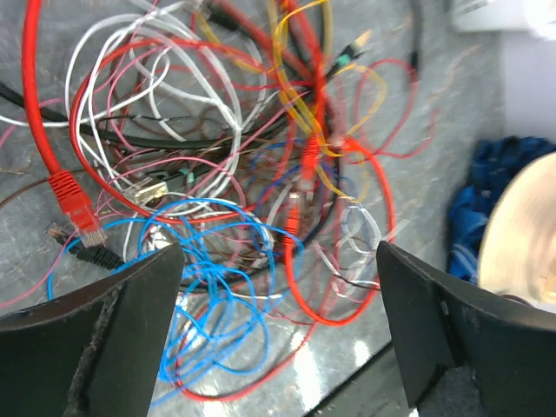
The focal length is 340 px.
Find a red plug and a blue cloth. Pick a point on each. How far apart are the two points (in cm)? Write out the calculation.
Red plug: at (74, 201), depth ~ 18.4 cm
Blue cloth: at (499, 161), depth ~ 49.8 cm
Offset across the image ~ 43.8 cm
Depth offset = 49.8 - 18.4 = 31.4 cm
Straight-line distance = sqrt(offset across the image**2 + depth offset**2) = sqrt(43.8**2 + 31.4**2) = 53.9 cm
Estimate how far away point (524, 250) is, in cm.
44.7
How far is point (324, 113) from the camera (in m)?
0.304
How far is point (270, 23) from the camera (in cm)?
28.1
